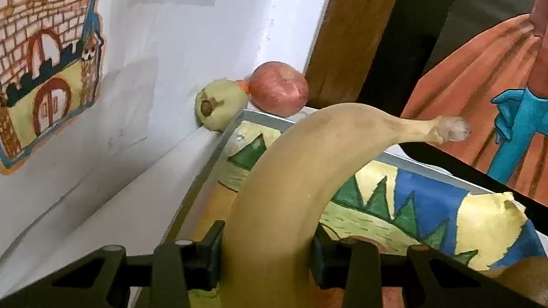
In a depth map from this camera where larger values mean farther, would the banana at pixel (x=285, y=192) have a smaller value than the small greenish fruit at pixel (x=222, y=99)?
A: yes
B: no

A

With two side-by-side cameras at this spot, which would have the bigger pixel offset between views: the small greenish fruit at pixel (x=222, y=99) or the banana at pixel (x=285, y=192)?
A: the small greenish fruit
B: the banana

B

